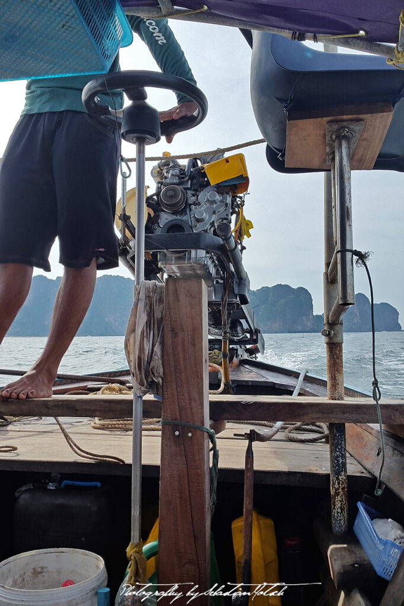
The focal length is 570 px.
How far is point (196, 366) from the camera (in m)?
1.67
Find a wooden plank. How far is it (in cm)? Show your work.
Position in the image: (185, 441)
Edge pixels: (185, 281), (195, 603)
Apparent span = sqrt((195 - 185)^2 + (603 - 281)^2) = 322 px
Actual span ≈ 94.2 cm
Depth = focal length * actual span / apparent span = 570 * 94.2 / 322 = 166.8 cm
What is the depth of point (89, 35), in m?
1.50
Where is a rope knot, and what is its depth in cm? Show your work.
Position in the image: (135, 563)
Edge pixels: (135, 543), (136, 584)
Apparent span = sqrt((136 - 135)^2 + (584 - 543)^2) = 41 px
Actual span ≈ 11.8 cm
Depth = focal length * actual span / apparent span = 570 * 11.8 / 41 = 164.0 cm
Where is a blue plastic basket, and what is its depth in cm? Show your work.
Position in the image: (375, 544)
Edge pixels: (357, 503), (392, 575)
Apparent span = sqrt((392 - 357)^2 + (575 - 503)^2) = 80 px
Actual span ≈ 24.4 cm
Depth = focal length * actual span / apparent span = 570 * 24.4 / 80 = 173.8 cm
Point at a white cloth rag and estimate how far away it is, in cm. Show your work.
Position in the image: (146, 338)
Edge pixels: (144, 395), (147, 281)
Apparent span = sqrt((147 - 144)^2 + (395 - 281)^2) = 114 px
Actual span ≈ 33.6 cm
Depth = focal length * actual span / apparent span = 570 * 33.6 / 114 = 168.0 cm
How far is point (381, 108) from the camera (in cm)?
201.8
